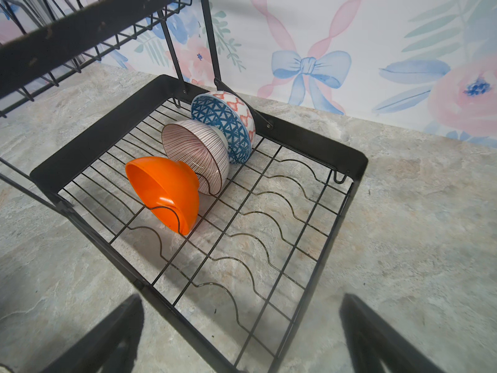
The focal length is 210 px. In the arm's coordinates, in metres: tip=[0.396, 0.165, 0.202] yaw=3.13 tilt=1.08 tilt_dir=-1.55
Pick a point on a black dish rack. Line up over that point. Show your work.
Black dish rack: at (315, 135)
Spot straight below the gripper: (251, 328)
Error right in the image: about 0.103 m
Error up in the image: about 0.220 m
Image right, in the arm's axes = (cos(yaw), sin(yaw)) = (cos(3.13), sin(3.13)) = (-1.000, 0.012)
Image up, in the arm's axes = (-sin(yaw), cos(yaw)) = (-0.012, -1.000)
Move = error right * image right + error up * image up = 0.103 * (-1.000, 0.012) + 0.220 * (-0.012, -1.000) = (-0.106, -0.219) m
New position = tip + move = (0.396, 0.165) + (-0.106, -0.219) = (0.290, -0.054) m
Length of the move = sqrt((-0.106)^2 + (-0.219)^2) = 0.243 m
Lined up already (within 0.02 m)? 0.243 >= 0.02, so no
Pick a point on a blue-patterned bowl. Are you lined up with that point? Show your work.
Blue-patterned bowl: at (222, 126)
Spot straight below the gripper: (251, 328)
Error right in the image: about -0.032 m
Error up in the image: about 0.227 m
Image right, in the arm's axes = (cos(yaw), sin(yaw)) = (cos(3.13), sin(3.13)) = (-1.000, 0.012)
Image up, in the arm's axes = (-sin(yaw), cos(yaw)) = (-0.012, -1.000)
Move = error right * image right + error up * image up = -0.032 * (-1.000, 0.012) + 0.227 * (-0.012, -1.000) = (0.029, -0.227) m
New position = tip + move = (0.396, 0.165) + (0.029, -0.227) = (0.425, -0.062) m
Length of the move = sqrt(0.029^2 + (-0.227)^2) = 0.229 m
Lined up (within 0.02 m)? 0.229 >= 0.02, so no
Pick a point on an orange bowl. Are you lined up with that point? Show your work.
Orange bowl: at (166, 190)
Spot straight below the gripper: (251, 328)
Error right in the image: about -0.085 m
Error up in the image: about 0.116 m
Image right, in the arm's axes = (cos(yaw), sin(yaw)) = (cos(3.13), sin(3.13)) = (-1.000, 0.012)
Image up, in the arm's axes = (-sin(yaw), cos(yaw)) = (-0.012, -1.000)
Move = error right * image right + error up * image up = -0.085 * (-1.000, 0.012) + 0.116 * (-0.012, -1.000) = (0.084, -0.117) m
New position = tip + move = (0.396, 0.165) + (0.084, -0.117) = (0.480, 0.048) m
Length of the move = sqrt(0.084^2 + (-0.117)^2) = 0.144 m
Lined up (within 0.02 m)? 0.144 >= 0.02, so no
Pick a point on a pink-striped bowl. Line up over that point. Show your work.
Pink-striped bowl: at (197, 151)
Spot straight below the gripper: (251, 328)
Error right in the image: about -0.080 m
Error up in the image: about 0.227 m
Image right, in the arm's axes = (cos(yaw), sin(yaw)) = (cos(3.13), sin(3.13)) = (-1.000, 0.012)
Image up, in the arm's axes = (-sin(yaw), cos(yaw)) = (-0.012, -1.000)
Move = error right * image right + error up * image up = -0.080 * (-1.000, 0.012) + 0.227 * (-0.012, -1.000) = (0.077, -0.228) m
New position = tip + move = (0.396, 0.165) + (0.077, -0.228) = (0.473, -0.063) m
Length of the move = sqrt(0.077^2 + (-0.228)^2) = 0.241 m
Lined up already (within 0.02 m)? 0.241 >= 0.02, so no
